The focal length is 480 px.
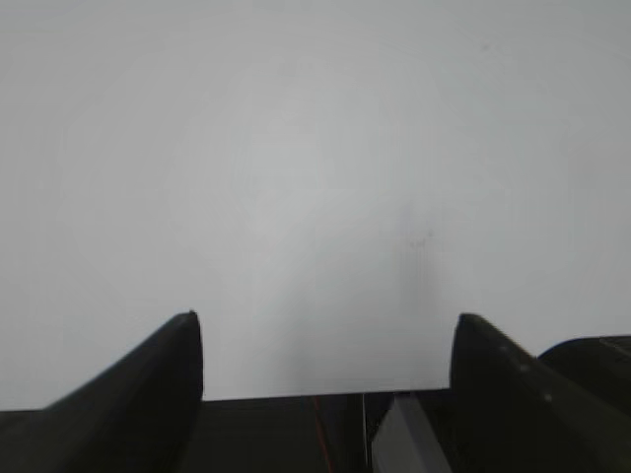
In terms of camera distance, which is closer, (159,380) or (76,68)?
(159,380)

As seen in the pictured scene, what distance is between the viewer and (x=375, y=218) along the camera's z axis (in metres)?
0.268

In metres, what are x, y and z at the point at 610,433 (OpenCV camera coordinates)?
(0.043, 0.031, 0.071)

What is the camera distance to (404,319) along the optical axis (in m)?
0.261

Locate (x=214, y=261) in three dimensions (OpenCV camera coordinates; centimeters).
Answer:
(-5.5, 2.2, 26.4)

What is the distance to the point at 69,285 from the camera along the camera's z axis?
0.862ft

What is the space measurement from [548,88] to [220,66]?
187 mm

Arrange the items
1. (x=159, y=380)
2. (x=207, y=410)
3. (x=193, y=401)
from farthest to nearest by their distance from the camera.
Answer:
(x=207, y=410)
(x=193, y=401)
(x=159, y=380)

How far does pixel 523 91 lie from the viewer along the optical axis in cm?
27.8

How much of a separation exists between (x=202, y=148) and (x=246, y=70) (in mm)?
52

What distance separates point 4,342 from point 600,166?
0.337 m

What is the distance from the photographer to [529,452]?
0.081 m

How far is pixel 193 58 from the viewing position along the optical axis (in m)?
0.278

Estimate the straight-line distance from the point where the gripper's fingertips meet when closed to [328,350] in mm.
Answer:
143

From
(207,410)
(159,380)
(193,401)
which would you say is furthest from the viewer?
(207,410)

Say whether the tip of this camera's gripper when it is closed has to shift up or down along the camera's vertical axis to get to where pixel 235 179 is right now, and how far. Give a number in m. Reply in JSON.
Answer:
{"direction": "up", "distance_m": 0.058}

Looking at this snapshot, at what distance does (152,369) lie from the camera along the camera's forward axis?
9.0 centimetres

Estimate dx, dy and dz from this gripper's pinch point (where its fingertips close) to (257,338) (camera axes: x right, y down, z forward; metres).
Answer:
(-0.034, 0.028, 0.140)

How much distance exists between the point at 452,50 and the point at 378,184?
0.294ft

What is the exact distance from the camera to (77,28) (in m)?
0.279

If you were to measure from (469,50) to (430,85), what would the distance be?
0.031 m

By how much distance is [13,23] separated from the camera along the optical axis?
27.8 centimetres

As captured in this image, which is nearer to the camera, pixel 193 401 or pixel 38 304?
pixel 193 401

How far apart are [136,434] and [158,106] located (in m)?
0.224

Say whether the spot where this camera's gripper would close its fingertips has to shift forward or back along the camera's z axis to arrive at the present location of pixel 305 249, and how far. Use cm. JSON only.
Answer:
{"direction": "forward", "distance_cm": 14.6}

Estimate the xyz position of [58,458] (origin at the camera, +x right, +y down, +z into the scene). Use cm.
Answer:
(-3.3, 3.1, 6.3)

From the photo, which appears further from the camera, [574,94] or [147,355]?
[574,94]
